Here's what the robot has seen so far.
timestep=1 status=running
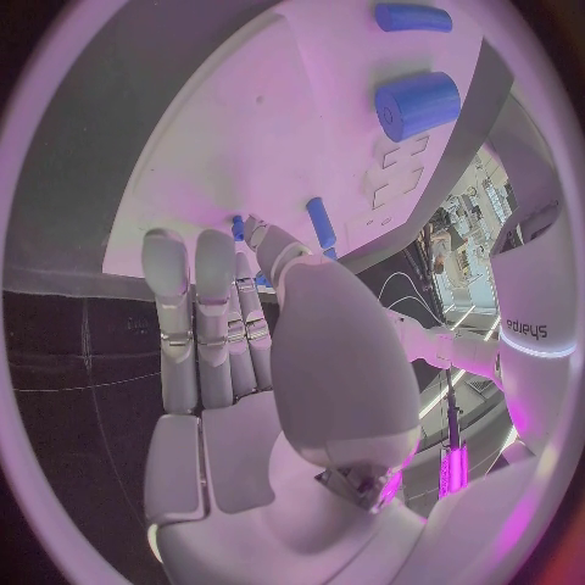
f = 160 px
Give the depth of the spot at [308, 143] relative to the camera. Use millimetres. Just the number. 103
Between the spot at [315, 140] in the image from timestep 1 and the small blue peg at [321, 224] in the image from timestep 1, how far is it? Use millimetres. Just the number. 60
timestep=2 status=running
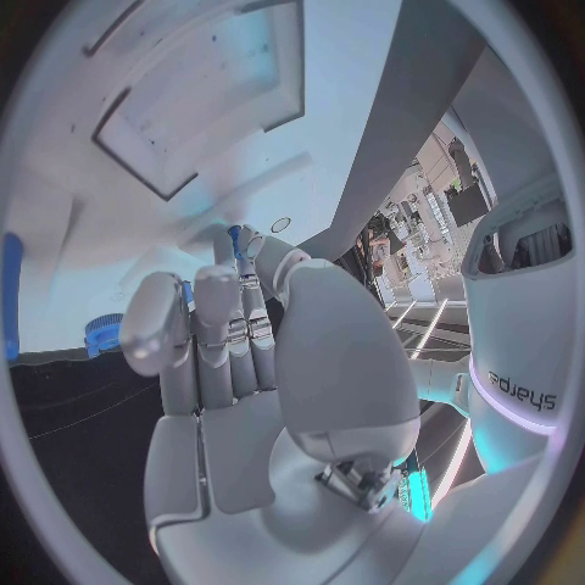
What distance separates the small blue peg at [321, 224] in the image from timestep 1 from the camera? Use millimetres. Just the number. 144
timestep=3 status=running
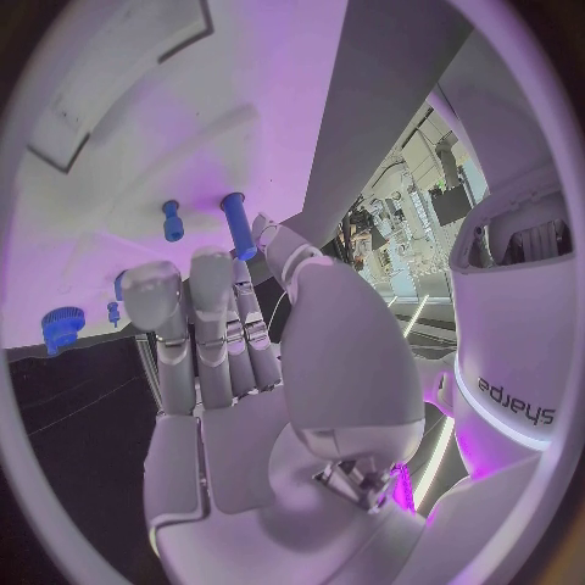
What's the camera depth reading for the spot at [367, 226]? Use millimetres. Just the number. 2444
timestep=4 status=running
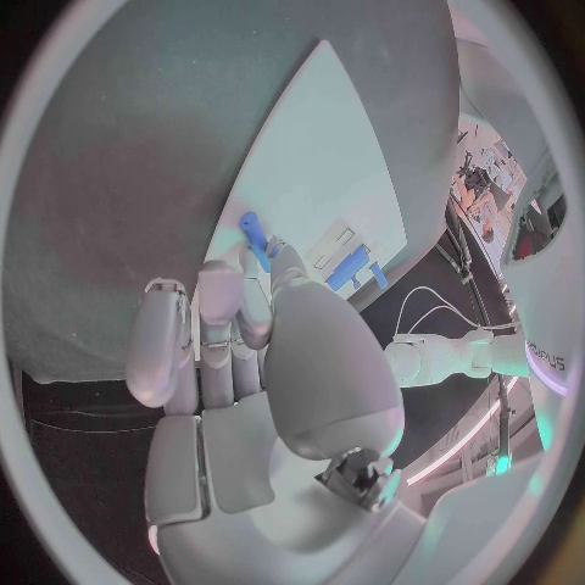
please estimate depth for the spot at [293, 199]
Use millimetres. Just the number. 122
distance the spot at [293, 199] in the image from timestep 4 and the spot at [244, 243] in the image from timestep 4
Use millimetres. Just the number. 49
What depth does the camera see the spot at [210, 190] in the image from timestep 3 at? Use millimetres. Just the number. 106
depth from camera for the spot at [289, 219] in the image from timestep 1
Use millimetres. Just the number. 183
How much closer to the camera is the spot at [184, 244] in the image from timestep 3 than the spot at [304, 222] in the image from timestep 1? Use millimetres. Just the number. 55
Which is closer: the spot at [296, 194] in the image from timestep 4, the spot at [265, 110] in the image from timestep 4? spot at [265, 110] in the image from timestep 4
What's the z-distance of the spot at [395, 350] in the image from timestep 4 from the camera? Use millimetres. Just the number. 348
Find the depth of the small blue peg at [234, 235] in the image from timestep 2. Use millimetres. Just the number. 124
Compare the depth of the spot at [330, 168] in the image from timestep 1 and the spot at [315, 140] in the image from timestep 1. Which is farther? spot at [330, 168] in the image from timestep 1
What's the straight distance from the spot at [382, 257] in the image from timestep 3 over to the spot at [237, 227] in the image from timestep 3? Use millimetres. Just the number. 3584
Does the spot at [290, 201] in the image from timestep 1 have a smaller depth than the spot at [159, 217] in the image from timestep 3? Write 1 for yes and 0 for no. 0
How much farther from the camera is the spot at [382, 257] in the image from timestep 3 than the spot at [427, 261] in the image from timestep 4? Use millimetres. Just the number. 2449
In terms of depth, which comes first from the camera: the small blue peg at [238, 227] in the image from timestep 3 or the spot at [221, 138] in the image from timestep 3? spot at [221, 138] in the image from timestep 3
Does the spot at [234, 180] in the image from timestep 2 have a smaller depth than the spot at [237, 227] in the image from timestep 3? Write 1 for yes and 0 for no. 1
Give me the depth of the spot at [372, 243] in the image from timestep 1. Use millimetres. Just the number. 390
